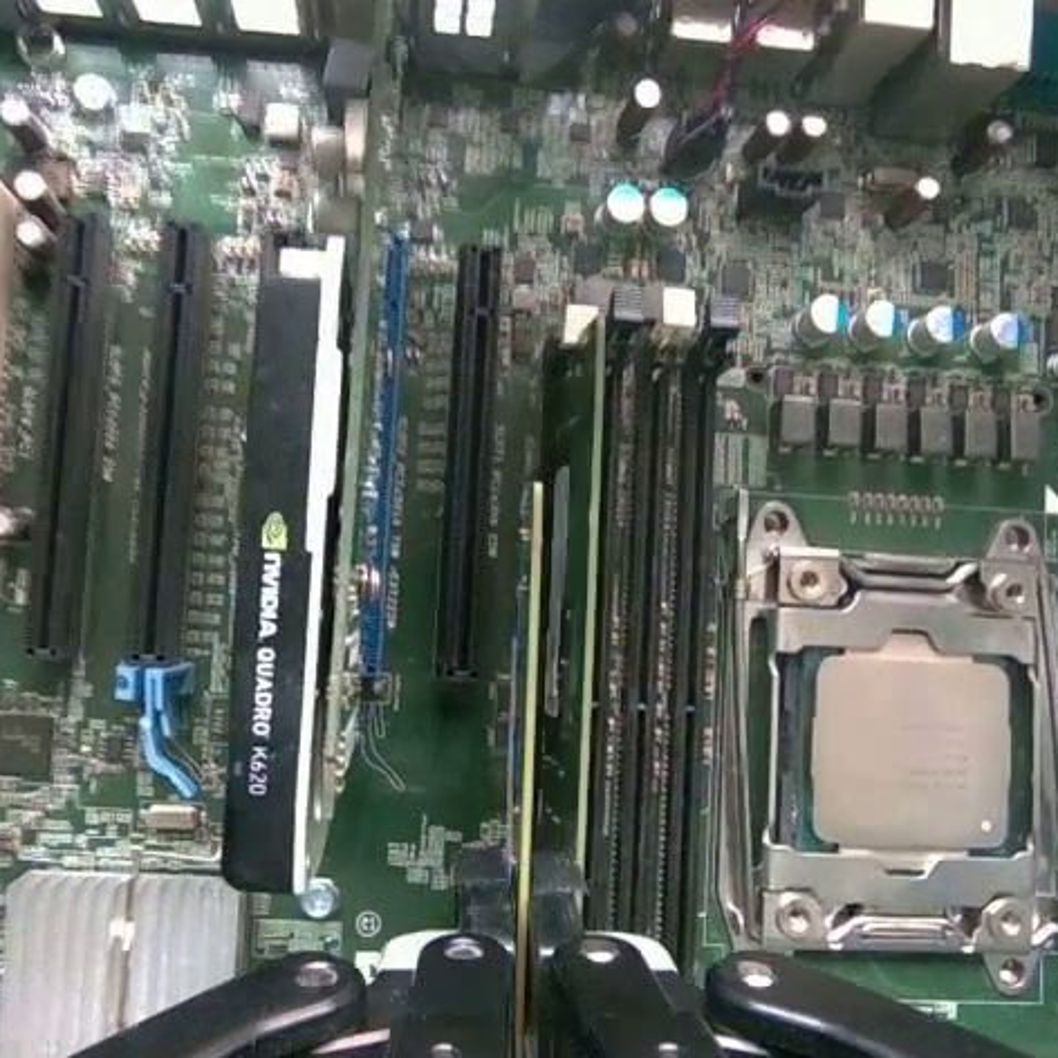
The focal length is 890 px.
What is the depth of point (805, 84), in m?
0.19
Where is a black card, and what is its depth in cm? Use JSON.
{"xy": [285, 563], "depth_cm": 11.6}
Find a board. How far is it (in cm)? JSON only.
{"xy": [420, 135], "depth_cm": 19.3}
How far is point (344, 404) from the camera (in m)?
0.12
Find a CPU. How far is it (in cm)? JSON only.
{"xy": [908, 747], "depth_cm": 18.5}
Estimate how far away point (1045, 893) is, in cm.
18.8
